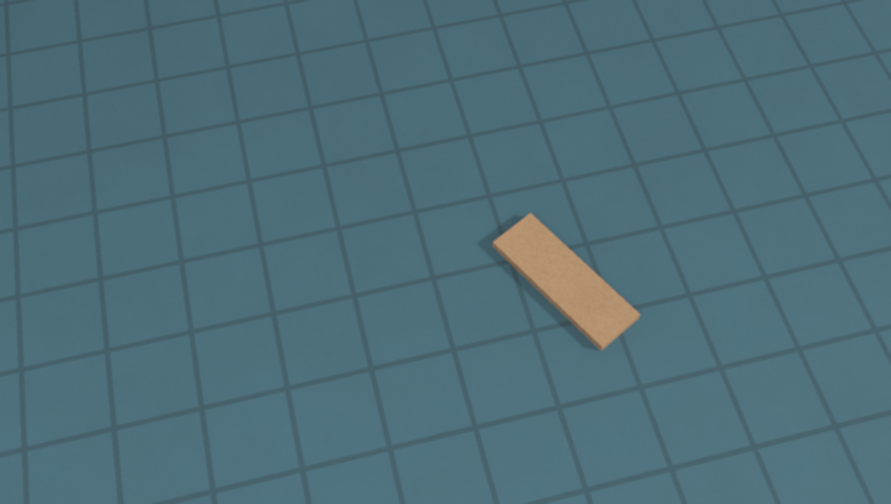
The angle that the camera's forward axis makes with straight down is 30°.
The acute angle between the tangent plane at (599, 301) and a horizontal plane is 0°.
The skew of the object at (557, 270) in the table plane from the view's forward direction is 41°.
